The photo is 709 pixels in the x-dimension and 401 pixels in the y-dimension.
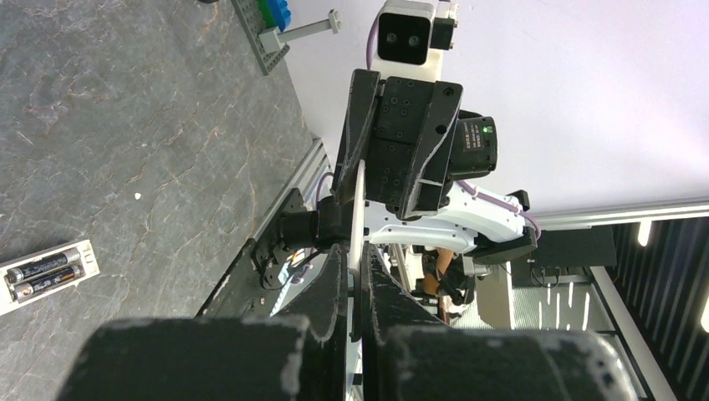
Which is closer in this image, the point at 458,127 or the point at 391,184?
the point at 391,184

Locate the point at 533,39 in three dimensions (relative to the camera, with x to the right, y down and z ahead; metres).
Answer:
(0.323, -0.301, 0.667)

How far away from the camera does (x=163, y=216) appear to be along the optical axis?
38.7cm

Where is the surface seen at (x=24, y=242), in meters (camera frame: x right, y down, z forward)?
(-0.246, 0.031, 0.262)

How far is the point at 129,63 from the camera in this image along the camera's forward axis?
36.5 cm

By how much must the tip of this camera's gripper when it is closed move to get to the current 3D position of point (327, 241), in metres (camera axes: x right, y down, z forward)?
(-0.049, 0.044, 0.415)

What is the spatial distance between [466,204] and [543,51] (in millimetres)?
401

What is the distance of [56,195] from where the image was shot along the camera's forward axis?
28.6 centimetres

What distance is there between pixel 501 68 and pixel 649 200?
0.472m

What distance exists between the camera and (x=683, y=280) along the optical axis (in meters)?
3.310

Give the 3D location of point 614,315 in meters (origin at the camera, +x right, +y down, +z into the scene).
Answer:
(3.031, 1.371, 4.252)

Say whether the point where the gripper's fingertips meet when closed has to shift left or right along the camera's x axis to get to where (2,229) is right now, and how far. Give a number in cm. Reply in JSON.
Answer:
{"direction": "left", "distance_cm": 24.9}

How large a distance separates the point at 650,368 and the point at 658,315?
24.52 inches

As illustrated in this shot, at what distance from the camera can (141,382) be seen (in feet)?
0.099

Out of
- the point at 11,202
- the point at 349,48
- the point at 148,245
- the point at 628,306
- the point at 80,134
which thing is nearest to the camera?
the point at 11,202

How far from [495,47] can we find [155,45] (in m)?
0.578

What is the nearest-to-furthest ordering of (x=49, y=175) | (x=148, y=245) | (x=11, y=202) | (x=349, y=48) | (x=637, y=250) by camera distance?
(x=11, y=202)
(x=49, y=175)
(x=148, y=245)
(x=349, y=48)
(x=637, y=250)

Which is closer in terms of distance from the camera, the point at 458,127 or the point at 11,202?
the point at 11,202

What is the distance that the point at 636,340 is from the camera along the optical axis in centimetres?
400.8

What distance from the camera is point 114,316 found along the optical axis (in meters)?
0.321

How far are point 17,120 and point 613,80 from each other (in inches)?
34.13

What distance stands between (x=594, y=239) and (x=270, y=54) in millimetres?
936

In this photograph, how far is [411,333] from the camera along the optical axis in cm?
3.4

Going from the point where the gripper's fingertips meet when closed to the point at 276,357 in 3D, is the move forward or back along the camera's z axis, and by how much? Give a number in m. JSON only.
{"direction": "back", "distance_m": 0.118}

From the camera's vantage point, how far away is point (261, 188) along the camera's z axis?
584 mm

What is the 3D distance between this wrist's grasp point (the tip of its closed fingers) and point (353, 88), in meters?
0.165
